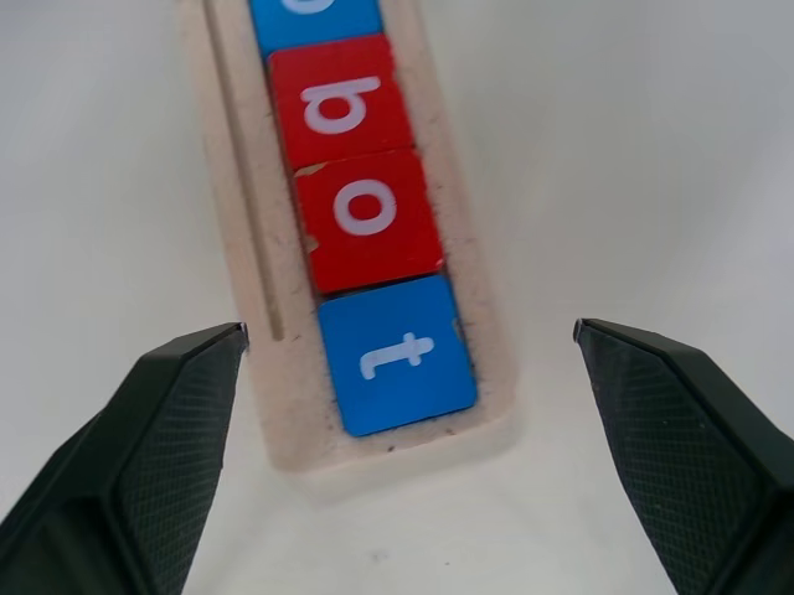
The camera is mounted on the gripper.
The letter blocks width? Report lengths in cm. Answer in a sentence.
From the image, the width of the letter blocks is estimated at 3.1 centimeters.
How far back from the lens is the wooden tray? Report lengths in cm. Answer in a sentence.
The camera sees the wooden tray at a depth of 12.4 centimeters.
